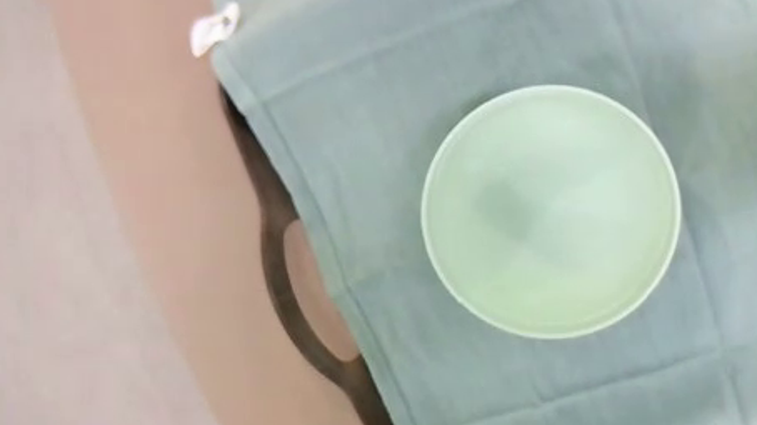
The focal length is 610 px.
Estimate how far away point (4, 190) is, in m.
1.36
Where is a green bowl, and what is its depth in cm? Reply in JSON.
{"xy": [552, 212], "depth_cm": 30.5}
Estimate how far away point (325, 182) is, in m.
0.32
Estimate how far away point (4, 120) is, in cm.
129.2
